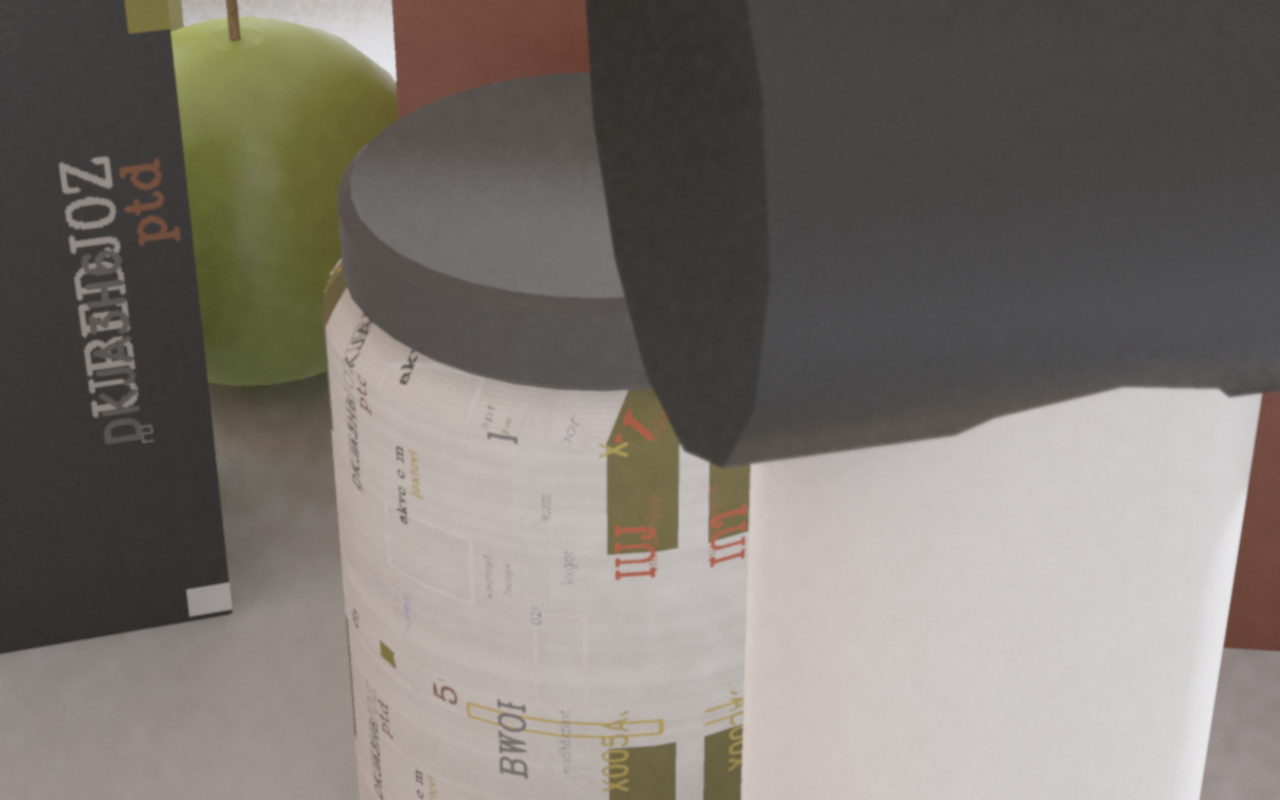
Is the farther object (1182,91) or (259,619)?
(259,619)

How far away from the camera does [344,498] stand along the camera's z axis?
1.252 ft

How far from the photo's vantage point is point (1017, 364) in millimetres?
204

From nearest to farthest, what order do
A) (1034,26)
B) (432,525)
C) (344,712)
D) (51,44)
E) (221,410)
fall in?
(1034,26), (432,525), (51,44), (344,712), (221,410)

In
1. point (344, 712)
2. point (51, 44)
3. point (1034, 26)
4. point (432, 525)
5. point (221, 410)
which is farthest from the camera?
point (221, 410)

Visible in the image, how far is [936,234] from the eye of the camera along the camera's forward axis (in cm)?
19.2

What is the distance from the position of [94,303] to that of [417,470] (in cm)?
10.7

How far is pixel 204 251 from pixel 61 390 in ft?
0.23

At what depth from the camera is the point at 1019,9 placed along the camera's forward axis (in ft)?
0.63

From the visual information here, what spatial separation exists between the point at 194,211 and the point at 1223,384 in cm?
32.3

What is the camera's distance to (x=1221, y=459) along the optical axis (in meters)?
0.23

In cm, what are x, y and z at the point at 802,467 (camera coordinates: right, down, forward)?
(1.5, 0.6, 23.0)

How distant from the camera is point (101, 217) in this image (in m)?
0.43

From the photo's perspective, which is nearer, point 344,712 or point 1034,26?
point 1034,26

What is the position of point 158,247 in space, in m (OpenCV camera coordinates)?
(-0.084, -0.027, 0.437)

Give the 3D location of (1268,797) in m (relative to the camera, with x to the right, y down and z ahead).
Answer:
(0.110, 0.070, 0.438)

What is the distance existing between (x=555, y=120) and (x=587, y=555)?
0.239ft

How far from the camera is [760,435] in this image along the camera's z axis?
0.21 m

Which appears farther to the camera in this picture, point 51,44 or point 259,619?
point 259,619

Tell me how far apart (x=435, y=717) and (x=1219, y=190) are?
0.21 m

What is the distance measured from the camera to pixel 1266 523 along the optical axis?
458 millimetres

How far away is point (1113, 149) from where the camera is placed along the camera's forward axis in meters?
0.19

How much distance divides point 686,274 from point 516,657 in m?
0.16
